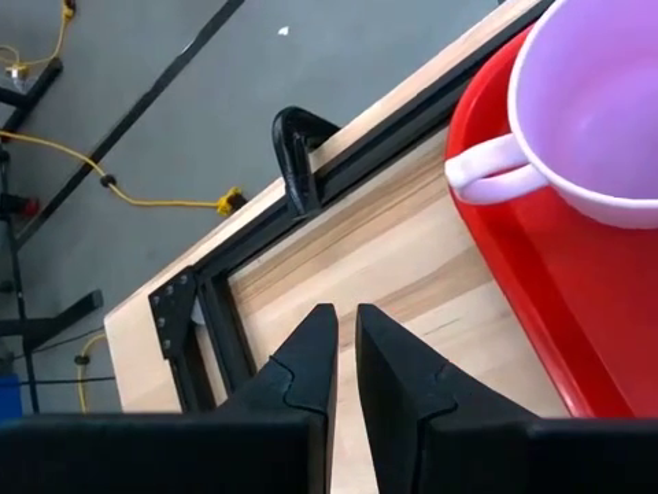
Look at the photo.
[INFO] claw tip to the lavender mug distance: 19 centimeters.
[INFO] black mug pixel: Not visible.
